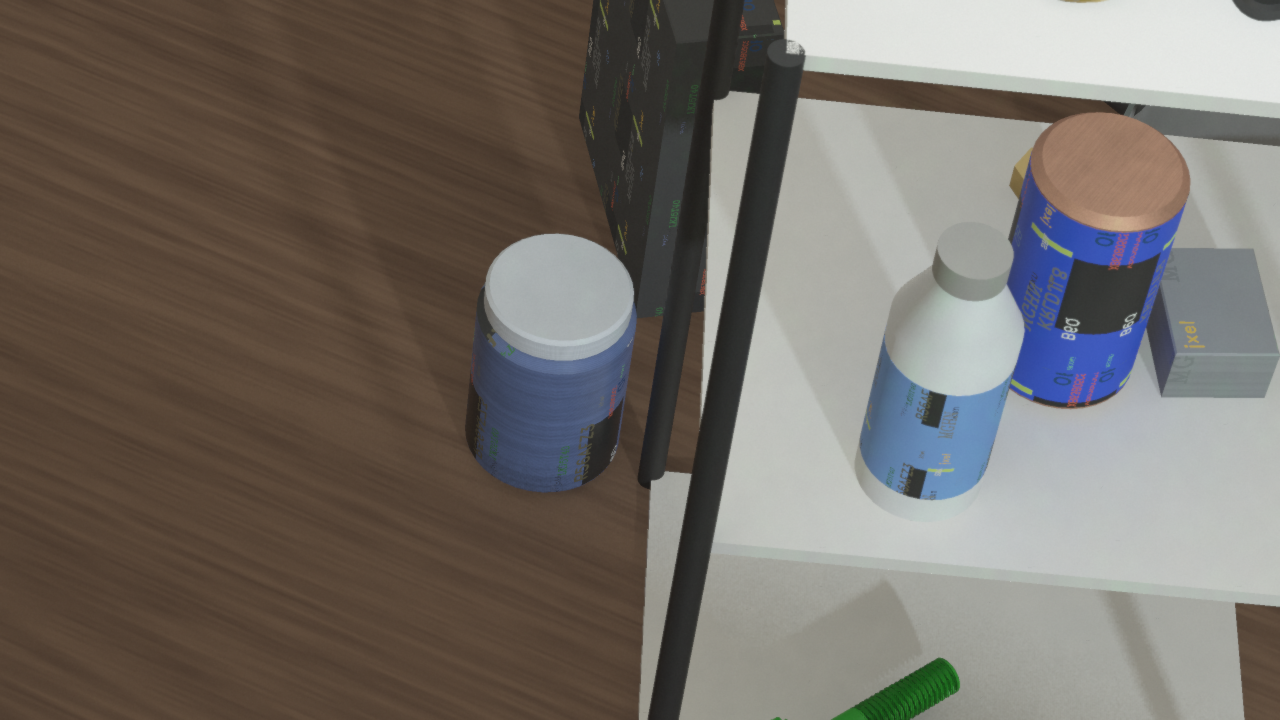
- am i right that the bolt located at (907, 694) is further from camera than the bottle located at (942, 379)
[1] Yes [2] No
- [1]
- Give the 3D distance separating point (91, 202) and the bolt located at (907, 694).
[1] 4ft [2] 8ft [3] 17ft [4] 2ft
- [4]
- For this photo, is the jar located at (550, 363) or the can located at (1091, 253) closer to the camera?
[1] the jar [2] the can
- [2]
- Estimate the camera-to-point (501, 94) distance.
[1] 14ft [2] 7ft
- [2]
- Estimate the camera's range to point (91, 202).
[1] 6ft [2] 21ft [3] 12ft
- [1]
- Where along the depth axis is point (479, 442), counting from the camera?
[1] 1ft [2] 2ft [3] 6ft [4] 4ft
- [3]
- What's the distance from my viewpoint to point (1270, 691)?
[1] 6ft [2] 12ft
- [1]
